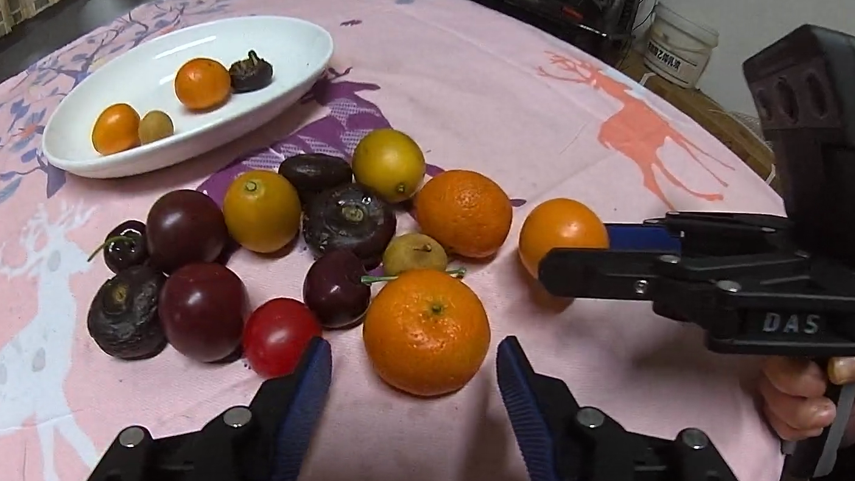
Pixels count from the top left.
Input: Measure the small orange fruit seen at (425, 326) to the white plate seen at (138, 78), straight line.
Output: 0.365 m
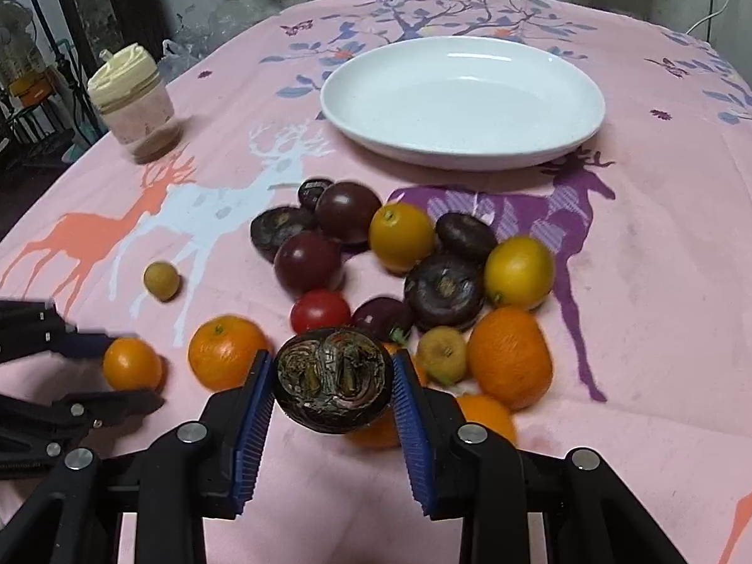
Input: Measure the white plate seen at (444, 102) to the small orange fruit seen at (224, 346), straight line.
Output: 0.293 m
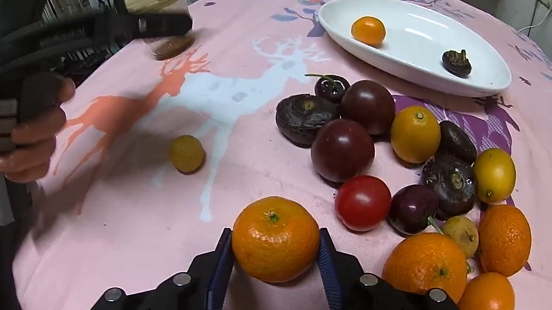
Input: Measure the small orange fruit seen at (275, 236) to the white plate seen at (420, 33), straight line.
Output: 0.347 m
